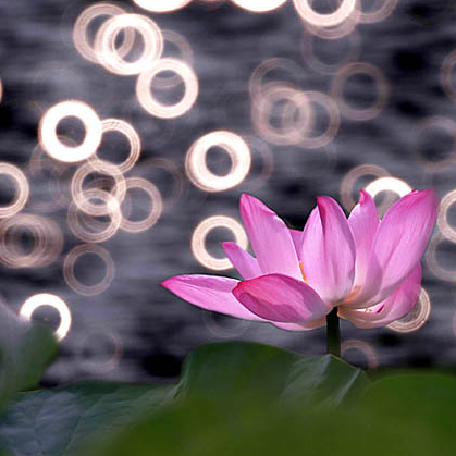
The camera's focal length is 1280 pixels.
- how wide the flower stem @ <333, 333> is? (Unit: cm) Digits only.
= 0.9
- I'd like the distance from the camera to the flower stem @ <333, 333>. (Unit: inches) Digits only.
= 39.3
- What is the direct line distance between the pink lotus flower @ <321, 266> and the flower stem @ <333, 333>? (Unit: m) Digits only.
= 0.079
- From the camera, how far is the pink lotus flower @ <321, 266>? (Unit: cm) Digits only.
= 105.9
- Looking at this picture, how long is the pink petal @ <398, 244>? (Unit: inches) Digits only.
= 4.1
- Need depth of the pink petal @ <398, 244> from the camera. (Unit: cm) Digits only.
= 99.7
